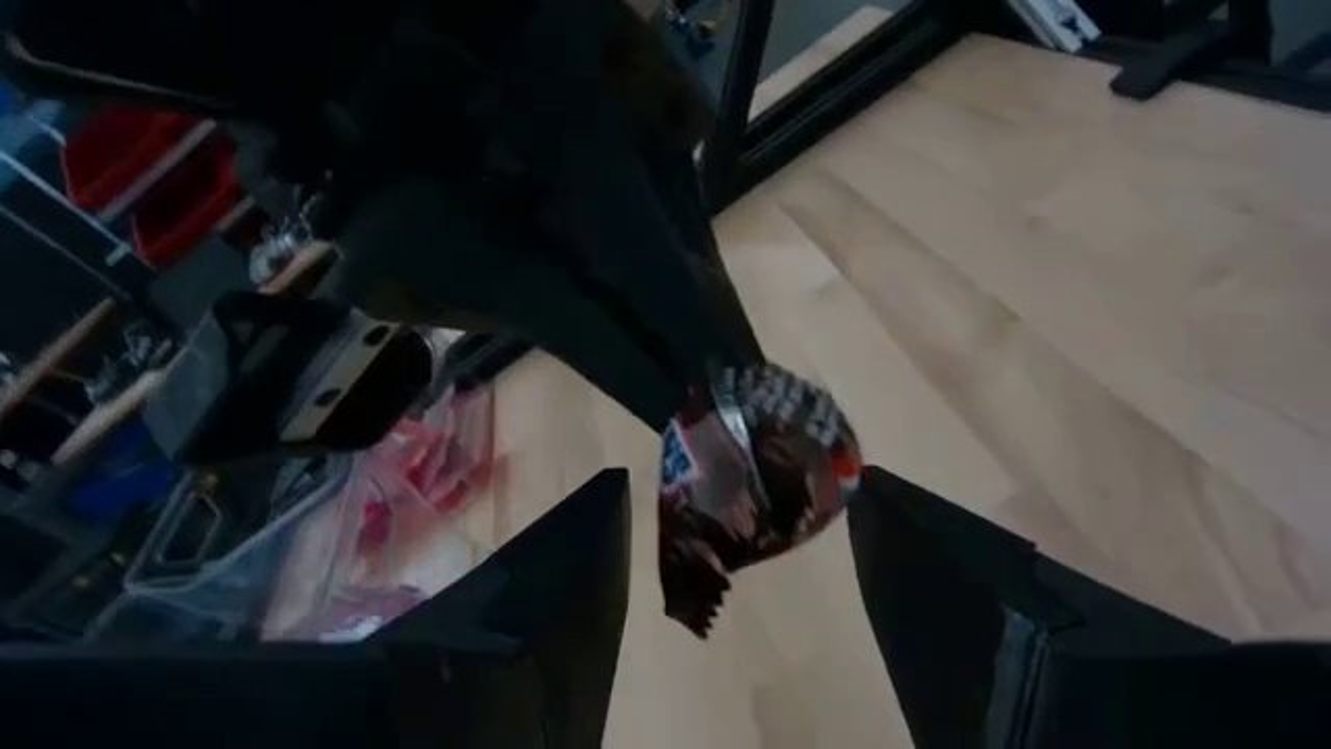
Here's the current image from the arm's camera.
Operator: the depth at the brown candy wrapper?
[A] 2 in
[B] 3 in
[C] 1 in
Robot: B
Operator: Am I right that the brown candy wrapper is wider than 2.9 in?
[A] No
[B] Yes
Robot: A
